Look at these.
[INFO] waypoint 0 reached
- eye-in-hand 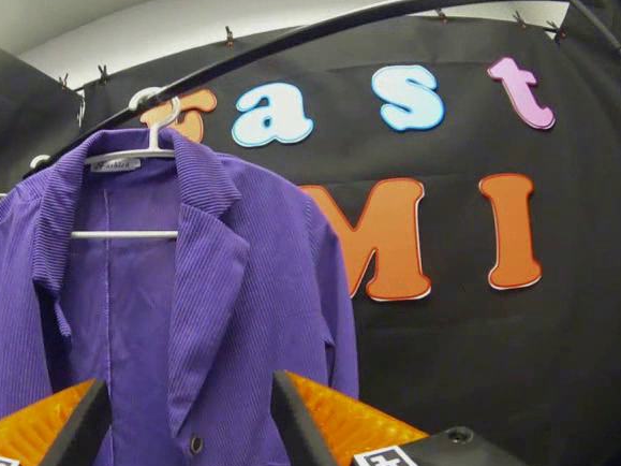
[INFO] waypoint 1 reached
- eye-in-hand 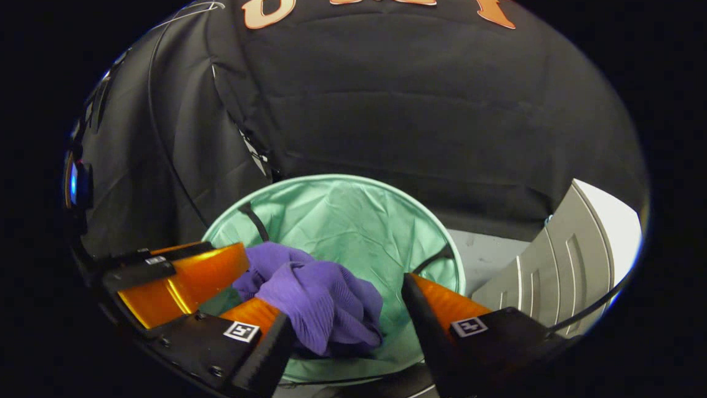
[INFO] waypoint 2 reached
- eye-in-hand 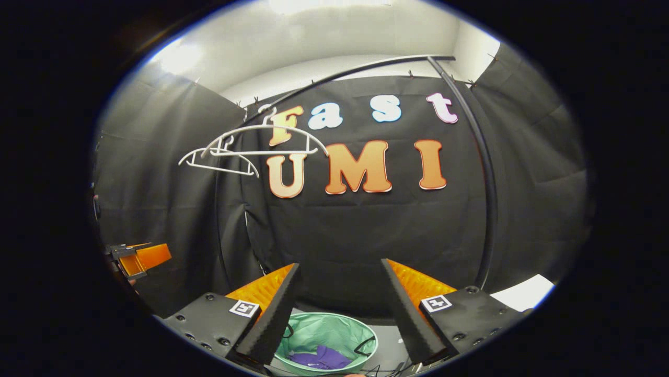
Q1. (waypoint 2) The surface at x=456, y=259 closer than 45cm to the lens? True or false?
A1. false

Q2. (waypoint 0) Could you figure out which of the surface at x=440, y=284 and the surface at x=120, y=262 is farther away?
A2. Looks like the surface at x=440, y=284.

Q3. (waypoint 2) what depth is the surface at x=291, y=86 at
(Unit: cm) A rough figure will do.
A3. 160cm.

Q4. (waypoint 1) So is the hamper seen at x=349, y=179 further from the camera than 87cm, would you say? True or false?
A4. false

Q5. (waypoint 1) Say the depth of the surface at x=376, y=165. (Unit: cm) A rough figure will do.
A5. It's about 78cm away.

